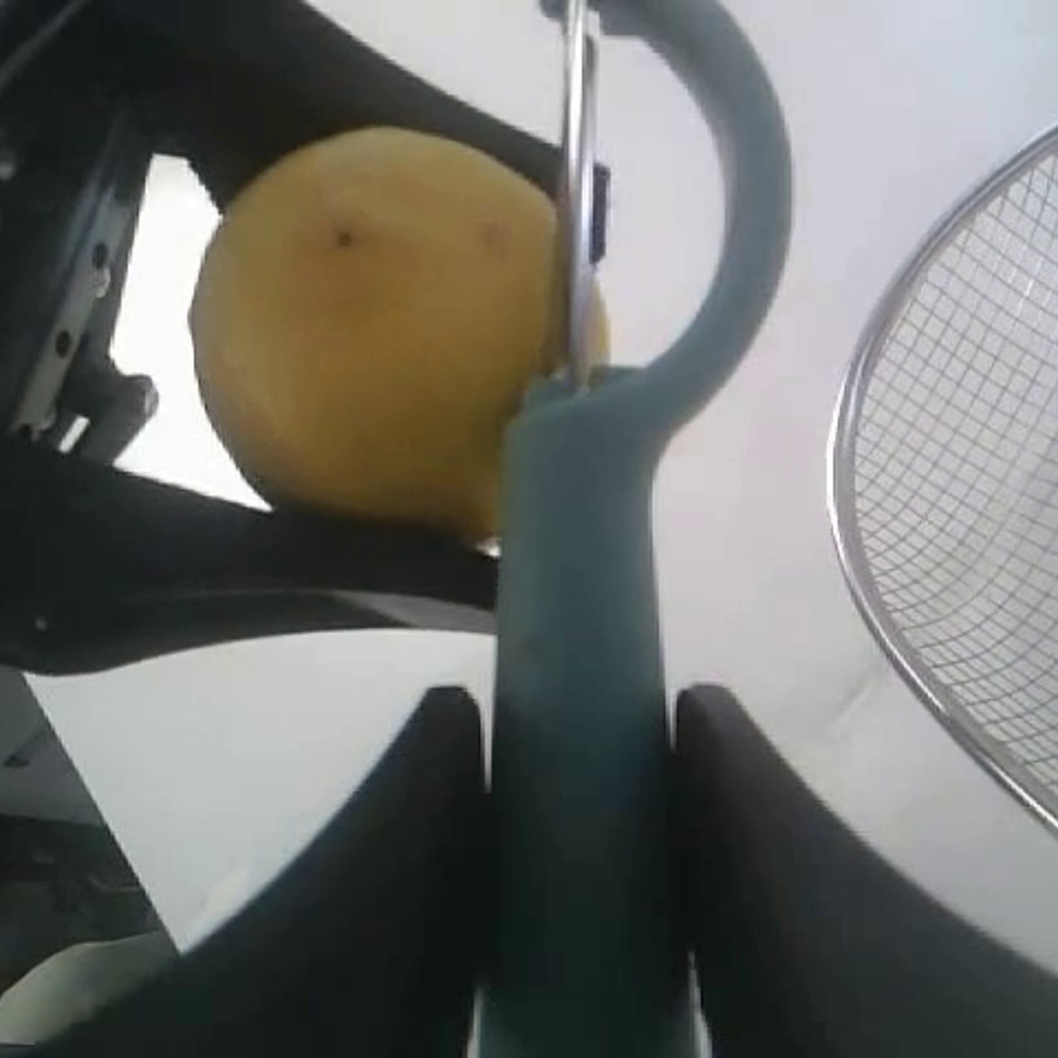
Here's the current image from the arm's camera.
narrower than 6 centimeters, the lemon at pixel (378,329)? yep
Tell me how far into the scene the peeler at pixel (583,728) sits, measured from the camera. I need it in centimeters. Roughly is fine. About 10 centimeters.
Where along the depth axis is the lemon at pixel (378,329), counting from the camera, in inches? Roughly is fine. I'd say 5 inches.
